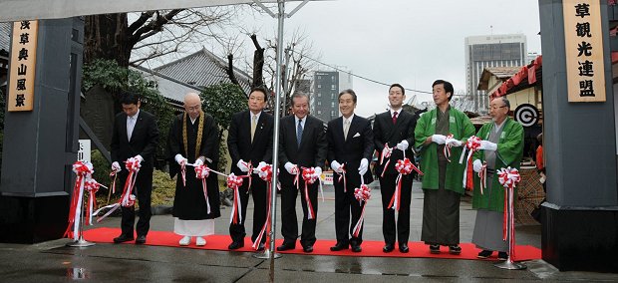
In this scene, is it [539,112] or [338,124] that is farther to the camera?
[539,112]

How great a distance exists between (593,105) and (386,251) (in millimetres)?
2354

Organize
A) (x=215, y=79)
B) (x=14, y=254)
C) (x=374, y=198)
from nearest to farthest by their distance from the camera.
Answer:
1. (x=14, y=254)
2. (x=374, y=198)
3. (x=215, y=79)

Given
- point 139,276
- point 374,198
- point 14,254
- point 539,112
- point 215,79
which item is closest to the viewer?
point 139,276

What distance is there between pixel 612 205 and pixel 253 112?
3476 mm

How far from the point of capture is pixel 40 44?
5.01 meters

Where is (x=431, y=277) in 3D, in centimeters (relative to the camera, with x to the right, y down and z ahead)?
(100, 111, 383)

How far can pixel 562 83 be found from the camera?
400 cm

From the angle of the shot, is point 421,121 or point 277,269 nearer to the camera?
point 277,269

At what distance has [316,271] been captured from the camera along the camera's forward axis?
13.2 ft

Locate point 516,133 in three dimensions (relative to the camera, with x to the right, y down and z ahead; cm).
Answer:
(202, -8, 456)

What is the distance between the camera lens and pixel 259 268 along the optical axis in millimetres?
4105

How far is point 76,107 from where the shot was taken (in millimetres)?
5648

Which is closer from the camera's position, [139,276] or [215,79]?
[139,276]

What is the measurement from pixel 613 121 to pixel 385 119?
2092 millimetres

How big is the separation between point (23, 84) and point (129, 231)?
196cm

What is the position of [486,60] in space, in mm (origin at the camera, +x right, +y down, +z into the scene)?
(13970, -6378, 36750)

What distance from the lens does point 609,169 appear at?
3900 mm

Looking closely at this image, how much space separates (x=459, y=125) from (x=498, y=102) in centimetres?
45

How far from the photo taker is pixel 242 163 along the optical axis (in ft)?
16.0

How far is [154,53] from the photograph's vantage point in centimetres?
1484

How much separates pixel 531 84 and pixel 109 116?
8058mm

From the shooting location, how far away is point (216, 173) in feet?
17.3
